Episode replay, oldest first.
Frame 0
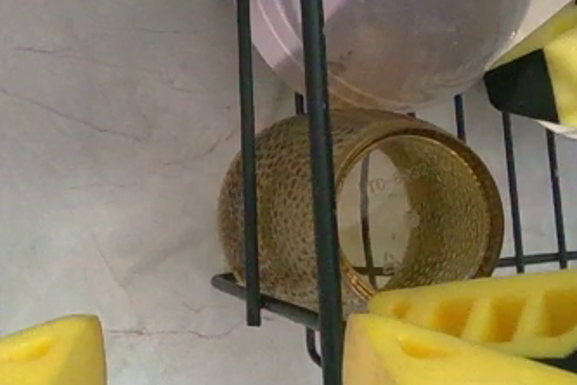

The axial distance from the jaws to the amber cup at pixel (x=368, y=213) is 14.1 cm.
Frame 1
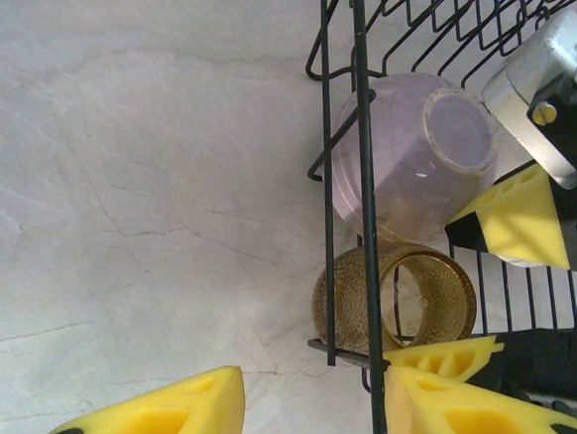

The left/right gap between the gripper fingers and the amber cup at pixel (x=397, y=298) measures 5.9 cm right.
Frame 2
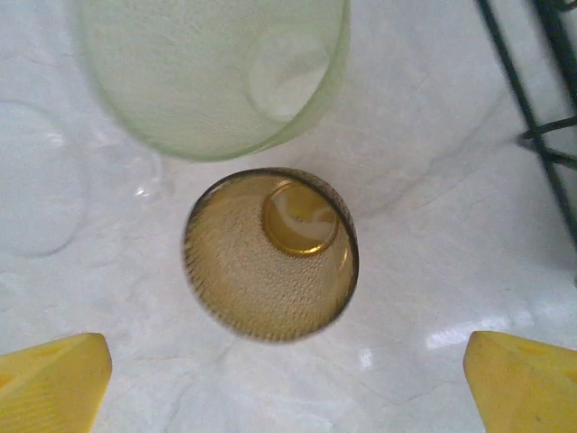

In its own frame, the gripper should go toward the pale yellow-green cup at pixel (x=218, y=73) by 3.9 cm left and 5.7 cm up.
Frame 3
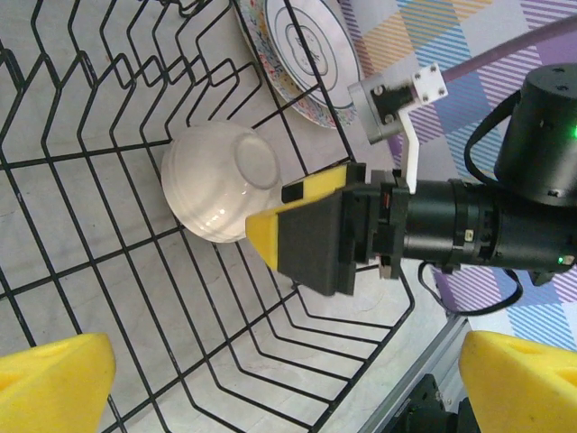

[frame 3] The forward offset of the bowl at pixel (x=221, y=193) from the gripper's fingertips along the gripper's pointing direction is 19.2 cm.
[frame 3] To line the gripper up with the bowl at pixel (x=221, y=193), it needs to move 4.9 cm left.
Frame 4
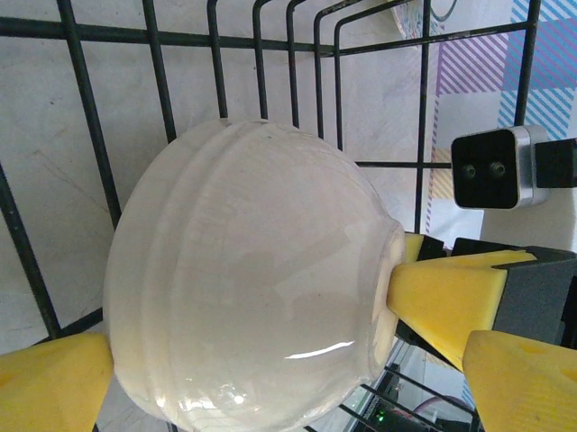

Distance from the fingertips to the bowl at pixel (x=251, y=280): 2.3 cm.
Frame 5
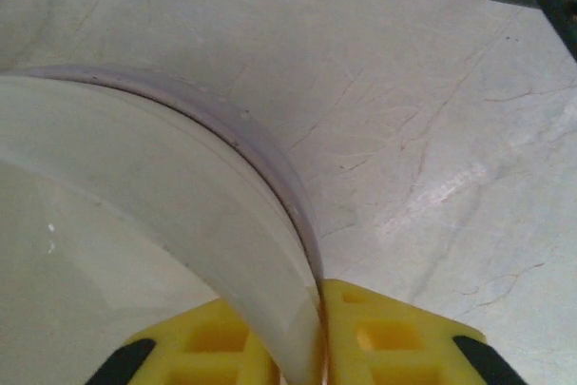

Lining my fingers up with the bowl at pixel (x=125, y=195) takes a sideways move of 2.7 cm left.
